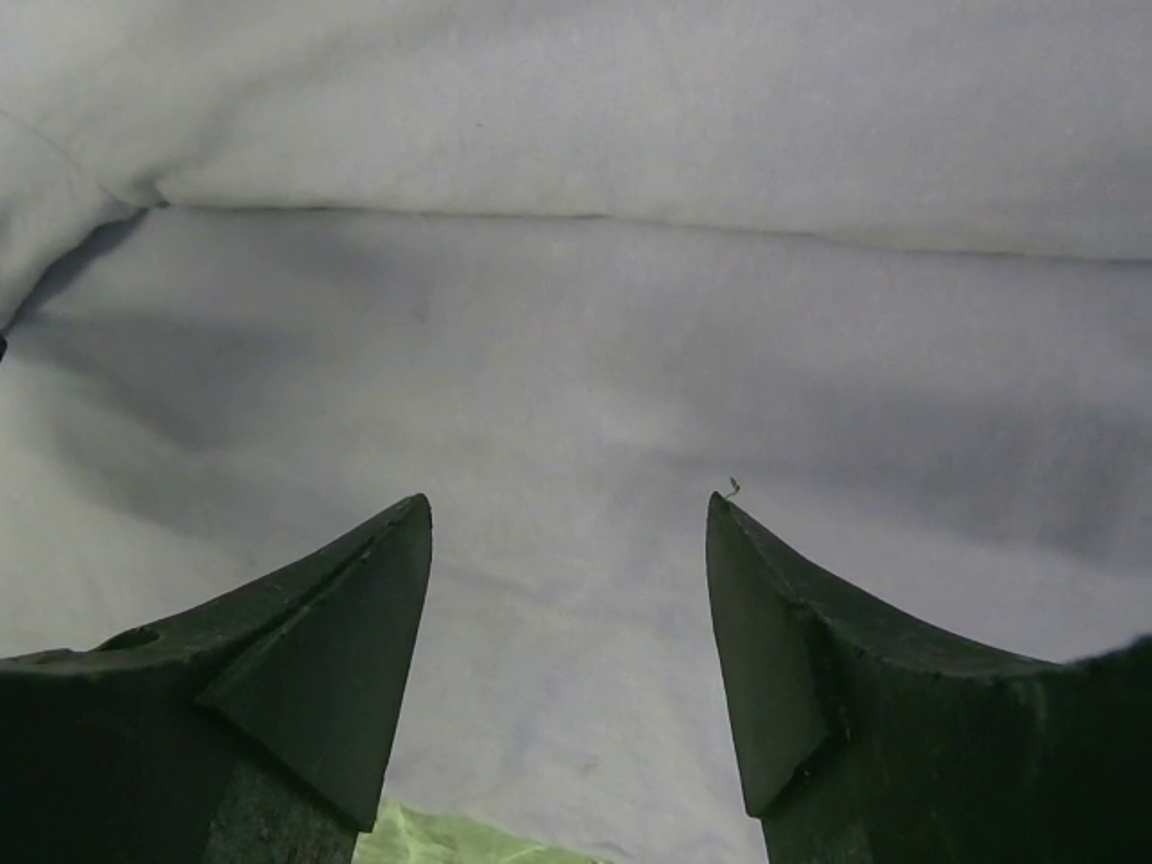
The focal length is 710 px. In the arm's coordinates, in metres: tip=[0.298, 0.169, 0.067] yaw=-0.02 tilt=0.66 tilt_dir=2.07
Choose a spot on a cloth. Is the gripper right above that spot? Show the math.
Cloth: at (942, 125)
Where the gripper would land: (643, 437)
Offset right in the image: about 0.064 m
Offset up in the image: about 0.079 m
Image right, in the arm's axes = (cos(yaw), sin(yaw)) = (cos(-0.02), sin(-0.02)) = (1.000, -0.020)
Image up, in the arm's axes = (-sin(yaw), cos(yaw)) = (0.020, 1.000)
Move = offset right * image right + offset up * image up = 0.064 * (1.000, -0.020) + 0.079 * (0.020, 1.000) = (0.066, 0.078) m
Goal = tip + move = (0.298, 0.169) + (0.066, 0.078) = (0.364, 0.247) m
Distance to move = sqrt(0.066^2 + 0.078^2) = 0.102 m
Lined up (within 0.02 m)? 0.102 >= 0.02, so no
